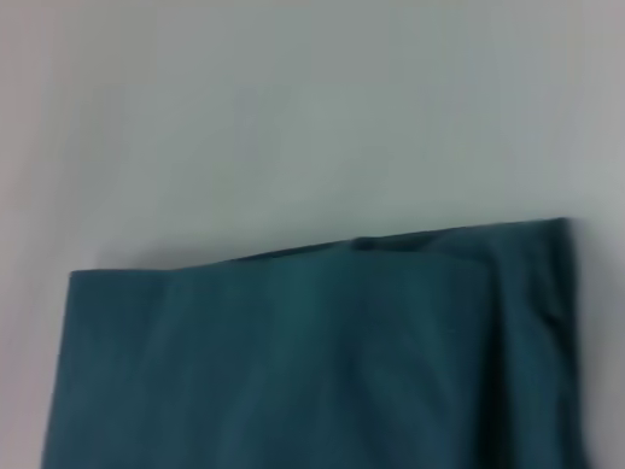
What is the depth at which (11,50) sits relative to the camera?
581mm

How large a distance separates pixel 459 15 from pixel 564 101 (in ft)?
0.247

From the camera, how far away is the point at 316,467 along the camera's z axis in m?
0.317

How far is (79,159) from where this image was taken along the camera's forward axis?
48.8 centimetres

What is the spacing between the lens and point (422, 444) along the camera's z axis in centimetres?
29.7

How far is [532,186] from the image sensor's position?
0.306 m

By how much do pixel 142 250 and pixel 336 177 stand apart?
0.131m

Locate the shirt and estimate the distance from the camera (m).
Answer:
[311,375], 0.332 m

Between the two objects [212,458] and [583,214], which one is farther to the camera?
[212,458]

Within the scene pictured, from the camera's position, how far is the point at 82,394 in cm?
40.6

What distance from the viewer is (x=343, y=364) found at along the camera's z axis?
32.5 centimetres

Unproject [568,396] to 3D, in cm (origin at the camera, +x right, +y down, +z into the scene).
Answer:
(9.6, 6.0, 27.5)

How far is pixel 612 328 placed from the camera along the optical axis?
0.274 metres

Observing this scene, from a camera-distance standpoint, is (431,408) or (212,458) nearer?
(431,408)

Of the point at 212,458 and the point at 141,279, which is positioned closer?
the point at 212,458

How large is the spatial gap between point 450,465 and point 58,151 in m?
0.347

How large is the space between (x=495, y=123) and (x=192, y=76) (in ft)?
0.669

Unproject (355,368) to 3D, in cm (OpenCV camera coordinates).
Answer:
(1.9, 5.9, 32.3)
